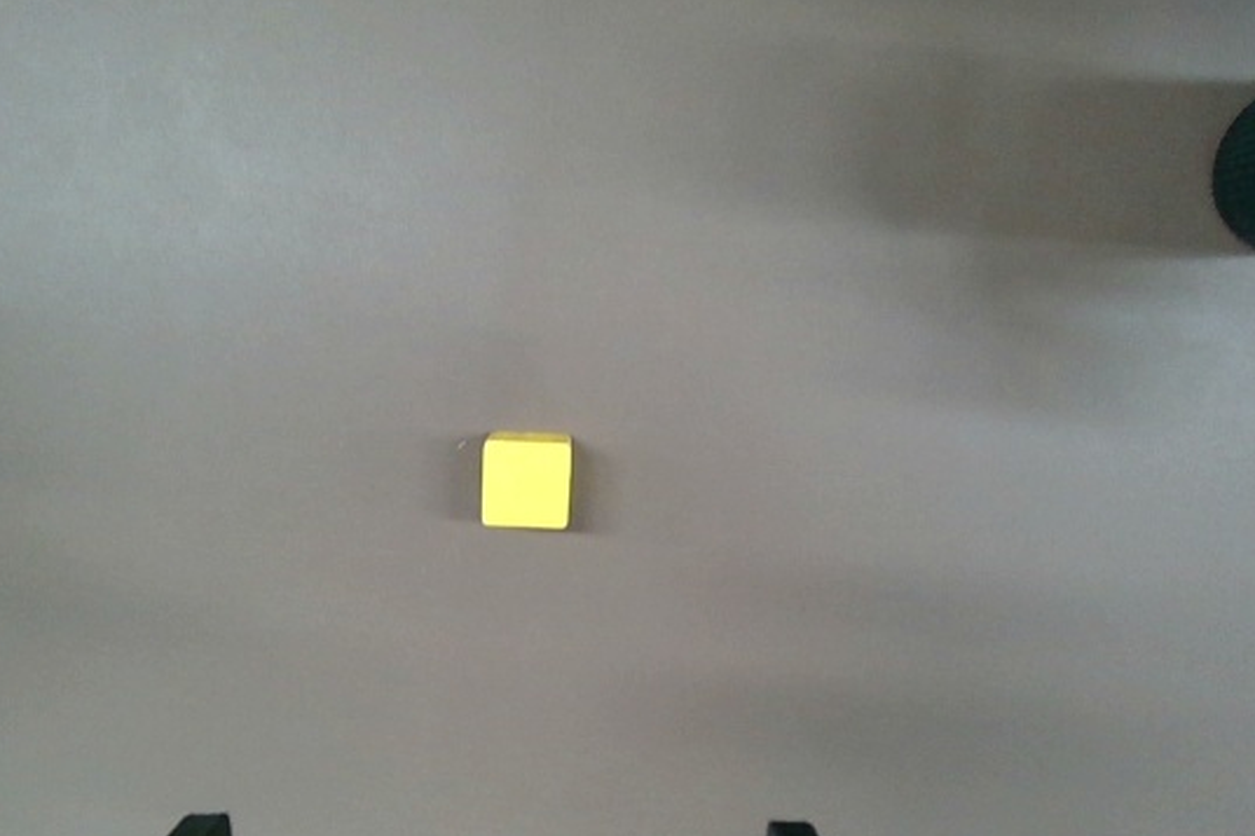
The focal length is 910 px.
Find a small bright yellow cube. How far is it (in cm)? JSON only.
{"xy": [527, 464], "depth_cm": 51.6}
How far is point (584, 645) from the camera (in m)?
0.59
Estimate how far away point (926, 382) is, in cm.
55.5
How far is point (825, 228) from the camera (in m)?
0.54
